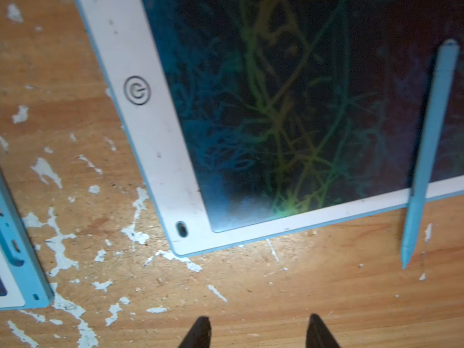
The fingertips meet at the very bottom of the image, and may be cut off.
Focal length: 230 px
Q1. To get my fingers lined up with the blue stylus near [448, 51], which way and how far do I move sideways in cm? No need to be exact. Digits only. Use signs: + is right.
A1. +9

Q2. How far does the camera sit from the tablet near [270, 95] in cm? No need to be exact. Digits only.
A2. 12

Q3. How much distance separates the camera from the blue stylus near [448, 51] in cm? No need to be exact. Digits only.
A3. 12

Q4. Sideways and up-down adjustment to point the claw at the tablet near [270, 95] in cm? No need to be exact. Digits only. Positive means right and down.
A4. +0, -8

